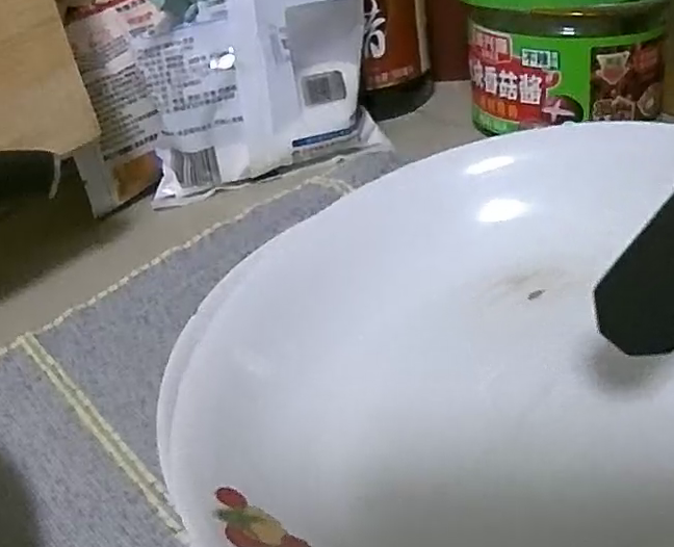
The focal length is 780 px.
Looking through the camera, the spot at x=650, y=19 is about 31 centimetres away.
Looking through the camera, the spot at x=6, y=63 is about 29 centimetres away.
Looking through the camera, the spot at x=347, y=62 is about 34 centimetres away.
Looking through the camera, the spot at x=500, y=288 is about 22 centimetres away.
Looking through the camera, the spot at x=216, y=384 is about 18 centimetres away.
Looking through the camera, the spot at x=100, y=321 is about 29 centimetres away.
